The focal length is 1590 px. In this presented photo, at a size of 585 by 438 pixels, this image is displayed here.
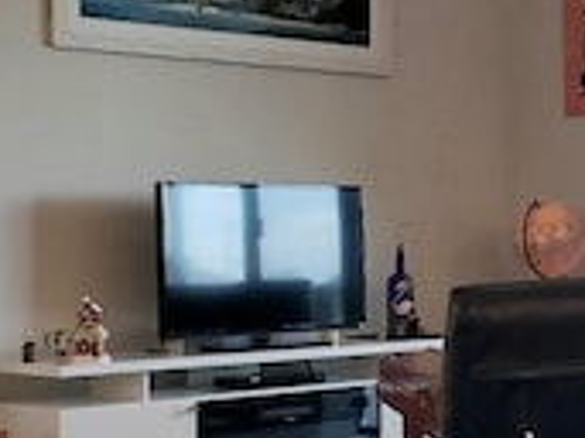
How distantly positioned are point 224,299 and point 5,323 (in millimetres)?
663

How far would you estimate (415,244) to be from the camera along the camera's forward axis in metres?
5.99

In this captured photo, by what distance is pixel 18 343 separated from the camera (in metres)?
4.95

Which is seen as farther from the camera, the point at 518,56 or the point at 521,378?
the point at 518,56

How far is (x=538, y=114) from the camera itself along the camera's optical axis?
621 centimetres

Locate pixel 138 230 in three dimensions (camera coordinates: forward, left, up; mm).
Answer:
(5243, 492, -39)

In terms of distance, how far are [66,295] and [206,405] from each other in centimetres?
62

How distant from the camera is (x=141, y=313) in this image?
523cm

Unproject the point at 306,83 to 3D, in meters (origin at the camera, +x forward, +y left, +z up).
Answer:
(5.66, -0.05, 0.48)

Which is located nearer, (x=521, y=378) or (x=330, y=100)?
(x=521, y=378)

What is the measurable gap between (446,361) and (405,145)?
3817 millimetres

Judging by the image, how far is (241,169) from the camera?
5.48m

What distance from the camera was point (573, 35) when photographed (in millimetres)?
6063

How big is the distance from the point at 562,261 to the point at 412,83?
2.88ft

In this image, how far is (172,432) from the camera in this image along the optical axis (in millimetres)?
4701

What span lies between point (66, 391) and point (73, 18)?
117 centimetres

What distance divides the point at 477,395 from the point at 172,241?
2889mm

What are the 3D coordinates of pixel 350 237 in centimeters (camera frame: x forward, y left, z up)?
(543, -20, -6)

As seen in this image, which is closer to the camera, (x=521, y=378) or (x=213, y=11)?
(x=521, y=378)

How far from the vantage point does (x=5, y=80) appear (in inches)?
195

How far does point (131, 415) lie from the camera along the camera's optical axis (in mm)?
4617
